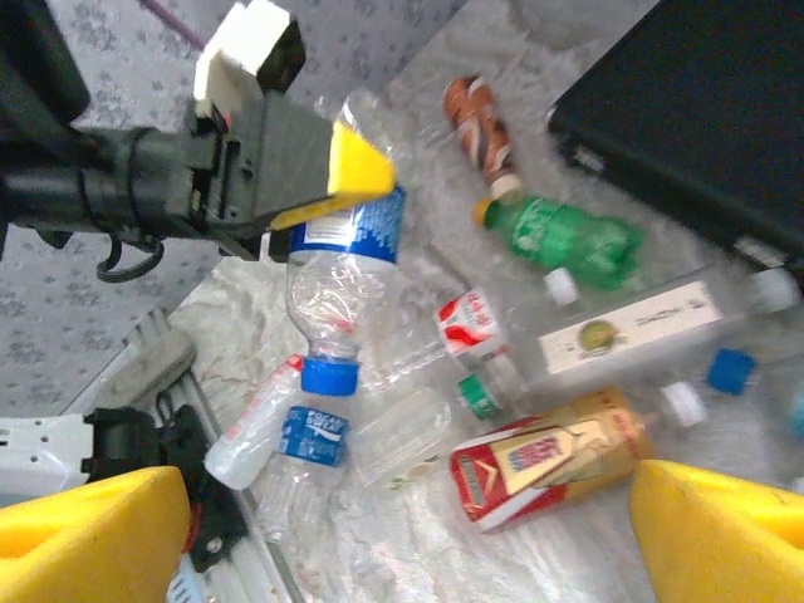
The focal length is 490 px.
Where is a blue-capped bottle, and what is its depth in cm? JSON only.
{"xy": [342, 260], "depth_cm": 24.2}
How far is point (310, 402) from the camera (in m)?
0.508
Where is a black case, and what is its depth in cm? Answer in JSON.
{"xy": [687, 113], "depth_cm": 41.0}
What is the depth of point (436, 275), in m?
0.540
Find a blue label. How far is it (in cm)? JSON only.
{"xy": [314, 434], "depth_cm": 45.8}
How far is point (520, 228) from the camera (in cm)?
44.6
